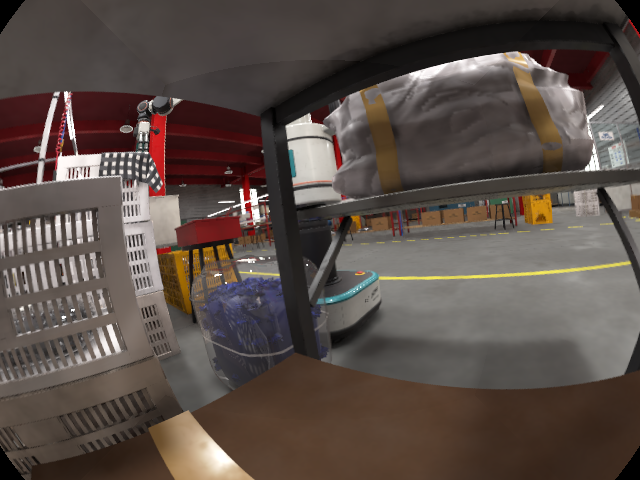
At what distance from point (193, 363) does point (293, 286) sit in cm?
67.9

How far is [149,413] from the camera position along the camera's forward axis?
0.751 ft

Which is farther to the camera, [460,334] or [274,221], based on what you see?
[460,334]

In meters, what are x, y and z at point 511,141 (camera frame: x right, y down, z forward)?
(0.292, -0.150, 0.240)

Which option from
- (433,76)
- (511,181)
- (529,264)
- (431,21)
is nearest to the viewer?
(431,21)

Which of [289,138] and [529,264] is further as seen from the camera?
[529,264]

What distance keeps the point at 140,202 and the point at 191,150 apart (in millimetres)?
10997

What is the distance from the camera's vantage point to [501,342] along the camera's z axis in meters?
0.542

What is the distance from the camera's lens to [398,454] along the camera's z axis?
99mm

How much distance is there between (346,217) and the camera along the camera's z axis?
58.4 centimetres

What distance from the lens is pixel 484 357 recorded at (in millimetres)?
509

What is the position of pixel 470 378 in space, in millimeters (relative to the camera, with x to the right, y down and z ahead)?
(408, 375, 448)

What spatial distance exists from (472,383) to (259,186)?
1994.5 cm

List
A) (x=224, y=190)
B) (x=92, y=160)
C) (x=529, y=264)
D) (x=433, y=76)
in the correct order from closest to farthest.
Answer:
(x=433, y=76) < (x=92, y=160) < (x=529, y=264) < (x=224, y=190)

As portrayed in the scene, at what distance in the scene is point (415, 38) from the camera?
207 millimetres

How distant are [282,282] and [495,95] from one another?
0.504 m

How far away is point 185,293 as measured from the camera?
4.292 feet

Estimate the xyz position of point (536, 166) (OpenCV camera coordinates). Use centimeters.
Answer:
(33.2, -11.3, 22.7)

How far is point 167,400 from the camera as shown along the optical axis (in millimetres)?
262

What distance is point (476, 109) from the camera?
0.882ft

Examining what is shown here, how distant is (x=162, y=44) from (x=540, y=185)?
502 millimetres

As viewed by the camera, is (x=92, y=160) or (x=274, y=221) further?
(x=92, y=160)

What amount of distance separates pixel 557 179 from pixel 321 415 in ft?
1.275
